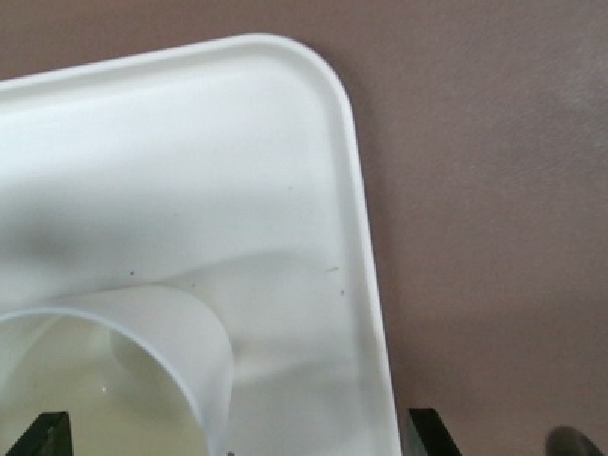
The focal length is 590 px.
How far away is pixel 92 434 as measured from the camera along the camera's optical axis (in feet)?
0.649

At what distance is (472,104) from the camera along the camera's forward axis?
0.208 m

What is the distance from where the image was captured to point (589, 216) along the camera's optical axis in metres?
0.209

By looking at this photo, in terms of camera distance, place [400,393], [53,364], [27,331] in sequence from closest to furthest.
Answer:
[27,331] → [53,364] → [400,393]

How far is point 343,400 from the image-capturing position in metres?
0.216

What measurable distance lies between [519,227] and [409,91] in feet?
0.204

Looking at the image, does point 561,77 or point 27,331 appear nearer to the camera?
point 27,331

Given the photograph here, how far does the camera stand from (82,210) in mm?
217

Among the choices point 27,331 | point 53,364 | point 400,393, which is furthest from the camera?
point 400,393

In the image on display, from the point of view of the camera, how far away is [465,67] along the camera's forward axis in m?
0.207

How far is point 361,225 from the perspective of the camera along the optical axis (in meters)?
0.206

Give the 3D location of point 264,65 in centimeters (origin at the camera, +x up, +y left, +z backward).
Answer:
(5.8, 1.4, -20.5)

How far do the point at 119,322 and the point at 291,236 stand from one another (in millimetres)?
85

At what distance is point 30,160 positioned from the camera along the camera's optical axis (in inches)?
8.55

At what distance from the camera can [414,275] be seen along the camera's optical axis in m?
0.214

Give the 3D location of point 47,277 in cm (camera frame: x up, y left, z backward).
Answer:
(-1.9, 9.9, -22.1)

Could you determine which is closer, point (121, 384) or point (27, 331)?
point (27, 331)

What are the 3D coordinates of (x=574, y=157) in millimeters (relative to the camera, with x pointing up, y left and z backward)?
(25, -94, -207)

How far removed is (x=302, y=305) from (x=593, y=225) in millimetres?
106

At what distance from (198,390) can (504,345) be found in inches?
4.77

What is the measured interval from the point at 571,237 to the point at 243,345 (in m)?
0.123

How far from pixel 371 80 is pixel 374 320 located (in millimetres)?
86
